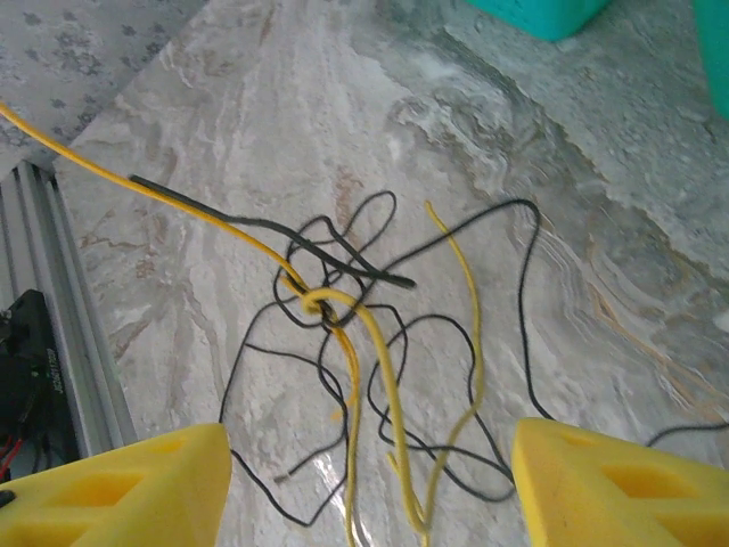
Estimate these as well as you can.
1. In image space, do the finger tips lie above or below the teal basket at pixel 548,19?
below
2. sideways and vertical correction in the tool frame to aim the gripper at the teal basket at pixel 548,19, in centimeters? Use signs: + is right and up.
[9.9, 9.5]
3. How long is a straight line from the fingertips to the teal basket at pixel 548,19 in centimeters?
24.6
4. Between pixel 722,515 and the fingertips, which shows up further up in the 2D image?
the fingertips
